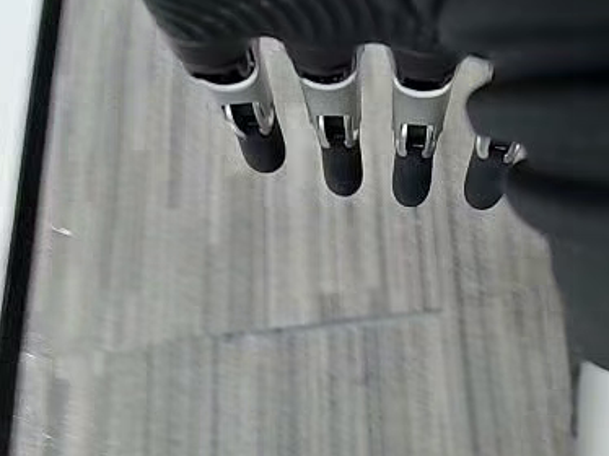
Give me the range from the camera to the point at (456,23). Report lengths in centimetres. about 6.3cm
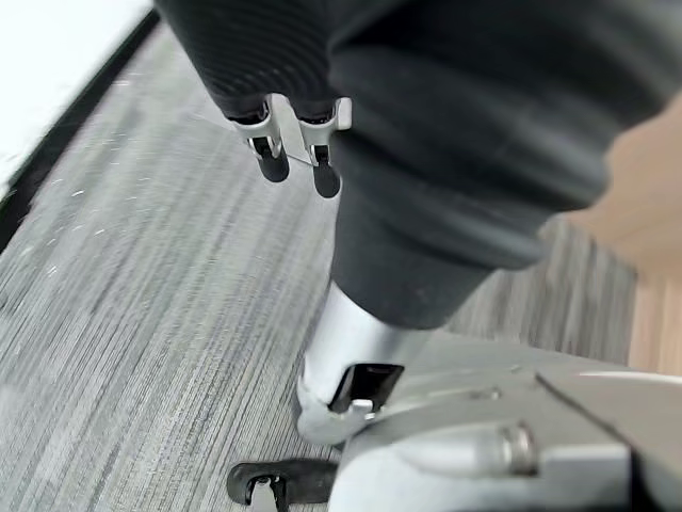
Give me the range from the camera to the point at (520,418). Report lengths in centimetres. about 8.2cm
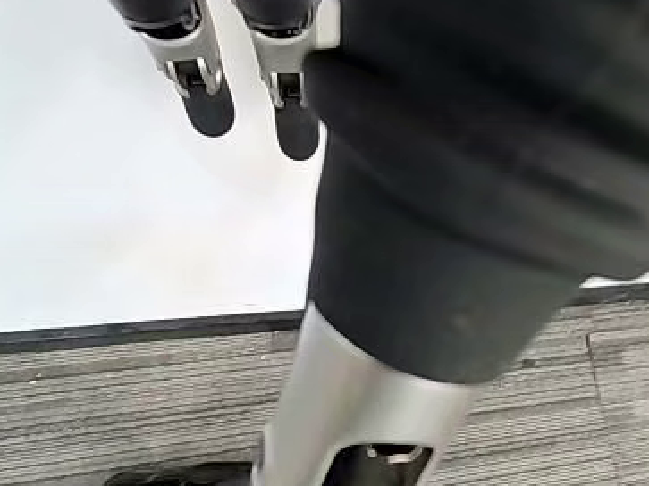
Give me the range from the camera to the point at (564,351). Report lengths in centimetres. about 67.1cm
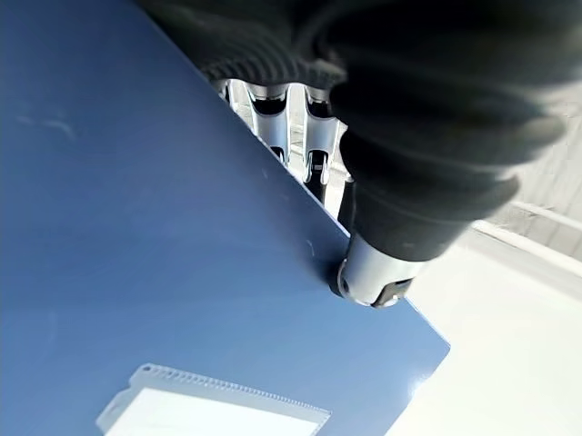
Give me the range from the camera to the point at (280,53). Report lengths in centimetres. about 6.7cm
